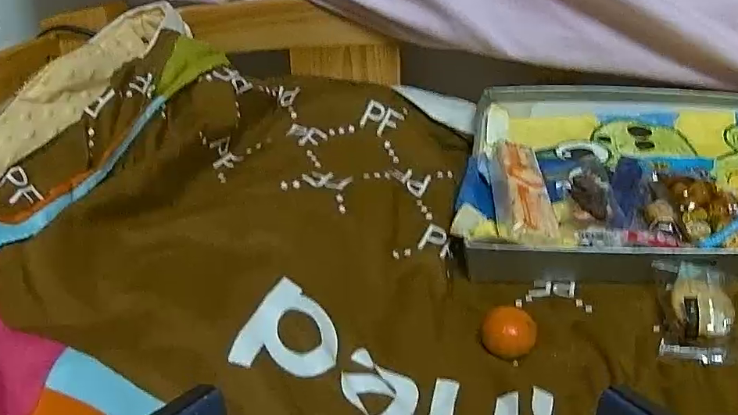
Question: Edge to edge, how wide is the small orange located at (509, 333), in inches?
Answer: Roughly 1.3in

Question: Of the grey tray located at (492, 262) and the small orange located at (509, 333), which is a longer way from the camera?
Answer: The grey tray

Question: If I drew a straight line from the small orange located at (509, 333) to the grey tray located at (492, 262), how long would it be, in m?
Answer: Roughly 0.077m

